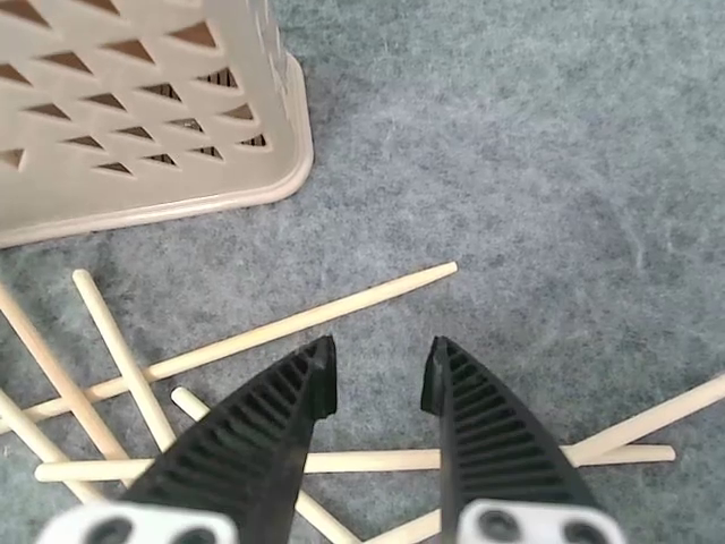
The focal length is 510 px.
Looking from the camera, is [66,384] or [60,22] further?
[66,384]

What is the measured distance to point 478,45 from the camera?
21.0 cm

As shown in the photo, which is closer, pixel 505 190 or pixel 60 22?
pixel 60 22

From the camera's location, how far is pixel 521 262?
0.18 meters

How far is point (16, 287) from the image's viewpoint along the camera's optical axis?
0.637 feet

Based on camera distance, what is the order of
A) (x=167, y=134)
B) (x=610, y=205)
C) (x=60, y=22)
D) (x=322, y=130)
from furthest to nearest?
(x=322, y=130) > (x=610, y=205) > (x=167, y=134) > (x=60, y=22)

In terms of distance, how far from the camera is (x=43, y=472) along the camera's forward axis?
157 mm

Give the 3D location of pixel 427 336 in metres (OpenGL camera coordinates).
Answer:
(0.019, -0.022, -0.175)

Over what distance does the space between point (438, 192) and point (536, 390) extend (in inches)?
3.07

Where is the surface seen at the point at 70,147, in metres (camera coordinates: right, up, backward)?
(-0.090, 0.037, -0.152)

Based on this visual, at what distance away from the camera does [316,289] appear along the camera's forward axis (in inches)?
7.24

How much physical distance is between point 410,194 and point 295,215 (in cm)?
4.4

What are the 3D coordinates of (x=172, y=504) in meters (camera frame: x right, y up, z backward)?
(-0.031, -0.036, -0.079)

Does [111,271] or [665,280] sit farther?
[111,271]

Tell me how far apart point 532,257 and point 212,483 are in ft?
0.43

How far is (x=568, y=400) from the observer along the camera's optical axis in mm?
163

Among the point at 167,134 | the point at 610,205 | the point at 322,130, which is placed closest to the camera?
the point at 167,134

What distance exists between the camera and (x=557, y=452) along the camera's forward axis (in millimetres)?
90

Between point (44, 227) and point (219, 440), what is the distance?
14.9 cm

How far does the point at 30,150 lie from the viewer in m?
0.15

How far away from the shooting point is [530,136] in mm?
193

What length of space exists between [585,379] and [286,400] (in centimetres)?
10.4

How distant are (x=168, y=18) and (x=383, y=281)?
0.10m
